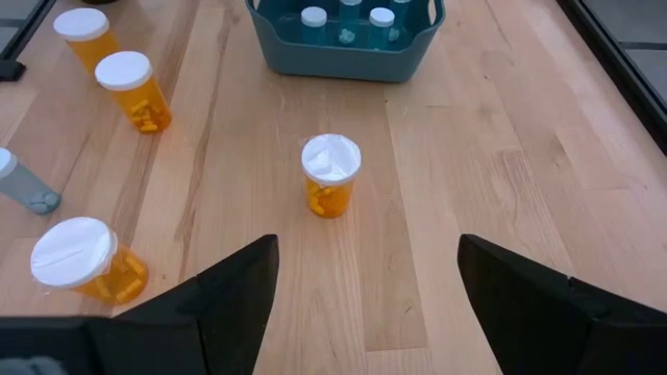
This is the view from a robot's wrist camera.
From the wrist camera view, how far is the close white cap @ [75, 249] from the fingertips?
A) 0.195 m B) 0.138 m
A
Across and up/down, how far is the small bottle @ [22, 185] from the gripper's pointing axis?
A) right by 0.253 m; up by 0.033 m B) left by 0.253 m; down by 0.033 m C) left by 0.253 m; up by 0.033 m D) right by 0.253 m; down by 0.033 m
B
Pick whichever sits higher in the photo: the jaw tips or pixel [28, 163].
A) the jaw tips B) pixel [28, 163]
B
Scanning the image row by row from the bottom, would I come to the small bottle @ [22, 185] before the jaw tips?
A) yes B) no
B
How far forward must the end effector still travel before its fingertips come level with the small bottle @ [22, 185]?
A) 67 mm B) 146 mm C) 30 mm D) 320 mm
B
